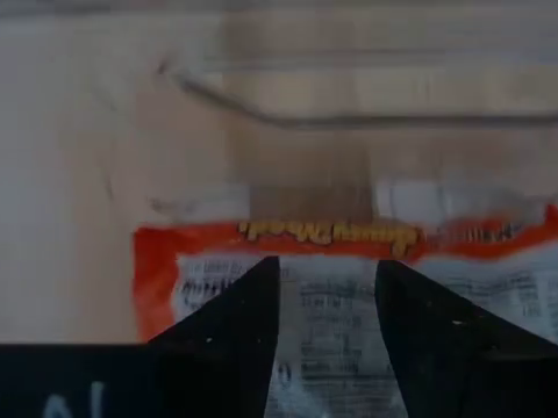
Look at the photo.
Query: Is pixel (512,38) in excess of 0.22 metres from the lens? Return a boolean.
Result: False
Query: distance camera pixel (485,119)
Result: Approximately 13.6 centimetres.
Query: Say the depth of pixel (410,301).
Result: Approximately 7.8 centimetres.
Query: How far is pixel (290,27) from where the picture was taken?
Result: Approximately 13.8 centimetres.
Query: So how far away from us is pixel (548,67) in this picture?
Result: Approximately 13.5 centimetres.
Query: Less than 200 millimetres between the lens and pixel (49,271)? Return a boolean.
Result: True
